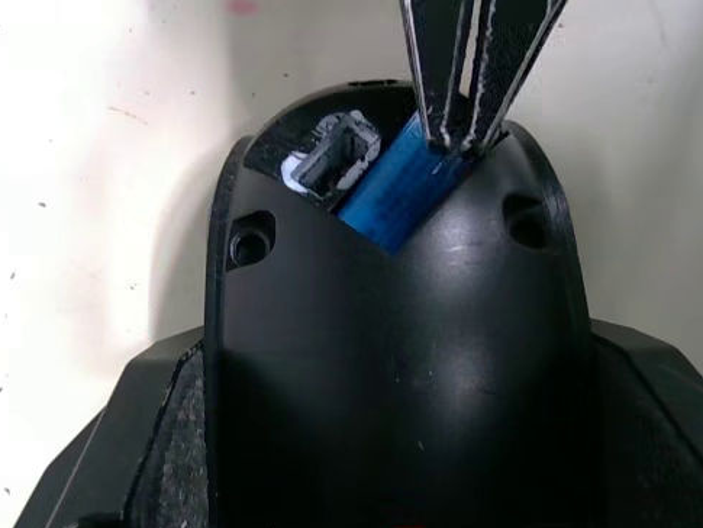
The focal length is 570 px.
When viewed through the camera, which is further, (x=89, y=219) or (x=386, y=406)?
(x=89, y=219)

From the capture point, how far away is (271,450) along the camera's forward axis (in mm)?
79

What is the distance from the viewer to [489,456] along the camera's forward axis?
7.8cm

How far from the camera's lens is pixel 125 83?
12.4 cm

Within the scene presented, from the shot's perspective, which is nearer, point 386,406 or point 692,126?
point 386,406

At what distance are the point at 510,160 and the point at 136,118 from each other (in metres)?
0.080

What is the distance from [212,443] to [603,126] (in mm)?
97

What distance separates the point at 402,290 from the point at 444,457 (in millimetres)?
24

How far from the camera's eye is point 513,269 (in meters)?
0.084

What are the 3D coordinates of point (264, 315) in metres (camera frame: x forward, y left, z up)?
(0.084, 0.013, -0.008)

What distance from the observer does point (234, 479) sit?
0.079 m

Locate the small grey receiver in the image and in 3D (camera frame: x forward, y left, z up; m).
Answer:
(334, 161), at (0.087, 0.003, 0.015)

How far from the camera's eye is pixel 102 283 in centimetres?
11.1

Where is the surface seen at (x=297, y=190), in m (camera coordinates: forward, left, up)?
(0.087, 0.008, 0.011)

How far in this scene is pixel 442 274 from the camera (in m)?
0.084

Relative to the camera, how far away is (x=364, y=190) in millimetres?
85

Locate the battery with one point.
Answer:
(397, 193)

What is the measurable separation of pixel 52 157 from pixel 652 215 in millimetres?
123
